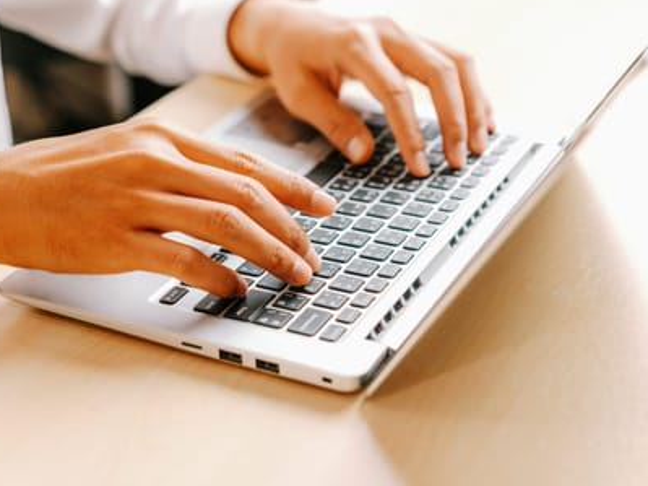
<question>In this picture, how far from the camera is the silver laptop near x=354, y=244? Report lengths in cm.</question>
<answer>Approx. 81.1 cm.</answer>
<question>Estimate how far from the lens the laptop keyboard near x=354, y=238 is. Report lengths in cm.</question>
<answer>Approx. 81.7 cm.</answer>
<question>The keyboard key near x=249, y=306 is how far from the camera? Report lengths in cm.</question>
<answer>Approx. 77.4 cm.</answer>
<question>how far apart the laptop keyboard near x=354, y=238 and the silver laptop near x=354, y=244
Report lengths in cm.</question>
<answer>Approx. 0.6 cm.</answer>
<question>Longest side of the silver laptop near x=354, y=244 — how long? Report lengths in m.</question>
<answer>Approx. 0.311 m.</answer>
